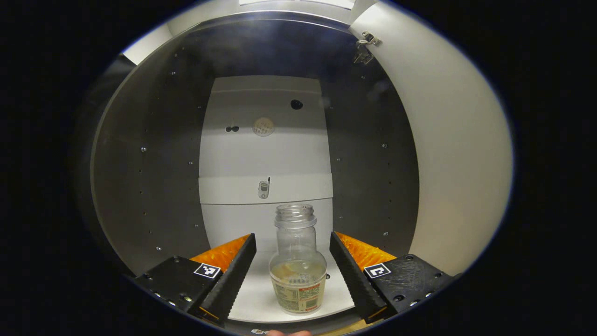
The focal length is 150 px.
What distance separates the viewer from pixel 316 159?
0.360 metres

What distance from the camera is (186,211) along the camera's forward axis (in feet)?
0.744

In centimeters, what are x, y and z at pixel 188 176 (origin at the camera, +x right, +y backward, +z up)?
(-22.4, -24.9, -1.3)

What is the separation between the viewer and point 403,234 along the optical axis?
0.494 ft

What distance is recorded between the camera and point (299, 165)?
350mm

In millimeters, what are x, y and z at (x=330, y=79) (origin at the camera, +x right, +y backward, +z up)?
(87, -309, 266)

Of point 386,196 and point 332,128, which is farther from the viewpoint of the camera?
point 332,128

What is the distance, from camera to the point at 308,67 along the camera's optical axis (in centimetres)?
31.2

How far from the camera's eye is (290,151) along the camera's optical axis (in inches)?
13.70

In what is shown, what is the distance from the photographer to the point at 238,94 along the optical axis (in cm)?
32.5

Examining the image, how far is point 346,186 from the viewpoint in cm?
30.3

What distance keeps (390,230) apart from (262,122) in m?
0.363

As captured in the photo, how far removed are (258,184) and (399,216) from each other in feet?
0.939

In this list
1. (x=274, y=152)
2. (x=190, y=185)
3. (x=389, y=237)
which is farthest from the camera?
(x=274, y=152)

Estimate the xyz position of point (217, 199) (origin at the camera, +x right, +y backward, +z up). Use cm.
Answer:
(-18.6, -30.5, -7.6)

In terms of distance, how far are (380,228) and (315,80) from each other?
0.462 metres

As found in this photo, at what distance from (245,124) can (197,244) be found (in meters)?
0.337

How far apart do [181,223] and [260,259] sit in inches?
8.83

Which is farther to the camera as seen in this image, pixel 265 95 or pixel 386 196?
pixel 265 95

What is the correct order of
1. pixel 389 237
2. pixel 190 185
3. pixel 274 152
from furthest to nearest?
1. pixel 274 152
2. pixel 190 185
3. pixel 389 237

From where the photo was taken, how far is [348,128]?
27.7 cm

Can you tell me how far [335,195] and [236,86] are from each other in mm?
424

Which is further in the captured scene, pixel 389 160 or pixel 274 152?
pixel 274 152
